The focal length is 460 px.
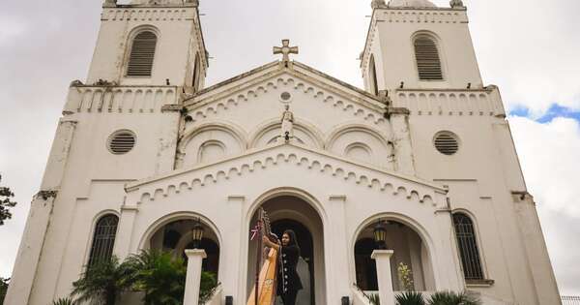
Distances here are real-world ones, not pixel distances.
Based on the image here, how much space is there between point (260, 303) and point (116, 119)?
45.5 ft

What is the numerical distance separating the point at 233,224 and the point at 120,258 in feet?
11.7

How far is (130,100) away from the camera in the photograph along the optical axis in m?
21.4

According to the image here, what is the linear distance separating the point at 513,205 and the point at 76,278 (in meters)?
17.1

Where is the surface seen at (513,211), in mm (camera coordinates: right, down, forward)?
(8994, 2370, 18641)

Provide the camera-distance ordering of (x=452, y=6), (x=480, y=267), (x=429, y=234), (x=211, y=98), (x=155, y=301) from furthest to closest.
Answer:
(x=452, y=6)
(x=211, y=98)
(x=480, y=267)
(x=429, y=234)
(x=155, y=301)

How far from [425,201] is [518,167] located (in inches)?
278

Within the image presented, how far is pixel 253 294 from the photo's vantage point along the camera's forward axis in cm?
1008

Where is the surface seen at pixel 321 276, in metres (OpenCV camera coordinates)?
(1.10, 4.35, 16.30)

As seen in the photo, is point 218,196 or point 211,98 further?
point 211,98

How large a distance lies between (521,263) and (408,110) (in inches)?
309

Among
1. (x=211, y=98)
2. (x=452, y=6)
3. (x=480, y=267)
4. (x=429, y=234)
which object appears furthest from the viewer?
(x=452, y=6)

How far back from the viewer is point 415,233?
16.9 meters

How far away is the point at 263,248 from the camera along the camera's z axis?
10.1 metres

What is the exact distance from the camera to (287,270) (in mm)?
10625

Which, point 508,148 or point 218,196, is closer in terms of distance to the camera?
point 218,196

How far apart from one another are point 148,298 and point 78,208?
8.00 m

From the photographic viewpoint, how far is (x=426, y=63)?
77.5 feet

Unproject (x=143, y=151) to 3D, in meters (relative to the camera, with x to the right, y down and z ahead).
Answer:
(-6.25, -0.04, 19.78)

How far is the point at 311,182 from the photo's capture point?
1513 cm

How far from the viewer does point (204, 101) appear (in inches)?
831

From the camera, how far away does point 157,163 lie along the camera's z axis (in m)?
19.4

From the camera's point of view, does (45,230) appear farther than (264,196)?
Yes
